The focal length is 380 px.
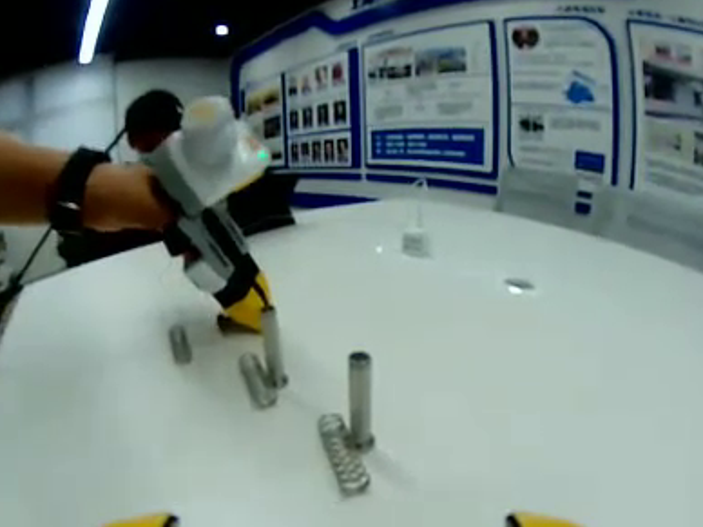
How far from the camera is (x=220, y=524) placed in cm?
13.8

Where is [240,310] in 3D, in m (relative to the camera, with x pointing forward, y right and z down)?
(0.306, -0.093, 0.037)

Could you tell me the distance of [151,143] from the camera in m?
0.979

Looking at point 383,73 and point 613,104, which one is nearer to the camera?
point 613,104

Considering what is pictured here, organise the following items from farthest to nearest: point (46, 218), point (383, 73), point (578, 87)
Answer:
point (383, 73) > point (578, 87) > point (46, 218)

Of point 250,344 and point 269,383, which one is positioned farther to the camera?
point 250,344

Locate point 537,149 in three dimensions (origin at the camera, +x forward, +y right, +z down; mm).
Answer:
(1956, 1052, -702)

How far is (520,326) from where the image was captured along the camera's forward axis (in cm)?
34.0

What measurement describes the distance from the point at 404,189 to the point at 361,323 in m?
2.565

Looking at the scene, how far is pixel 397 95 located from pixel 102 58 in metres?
3.559

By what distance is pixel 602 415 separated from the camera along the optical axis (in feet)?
0.671

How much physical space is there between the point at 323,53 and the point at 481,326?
345.4 centimetres

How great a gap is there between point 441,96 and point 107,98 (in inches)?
145.97

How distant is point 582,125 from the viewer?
5.600ft

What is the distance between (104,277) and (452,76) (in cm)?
237.9

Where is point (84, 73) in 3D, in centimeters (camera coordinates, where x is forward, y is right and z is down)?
(326.6, -302.5, -244.7)

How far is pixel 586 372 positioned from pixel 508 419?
0.105m

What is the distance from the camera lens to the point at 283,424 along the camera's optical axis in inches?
8.33

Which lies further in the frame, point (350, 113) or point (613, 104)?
point (350, 113)

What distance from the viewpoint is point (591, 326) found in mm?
340

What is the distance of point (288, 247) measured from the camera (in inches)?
25.66

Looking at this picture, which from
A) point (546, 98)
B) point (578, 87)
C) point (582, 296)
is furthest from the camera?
point (546, 98)

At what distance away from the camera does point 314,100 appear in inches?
131.88
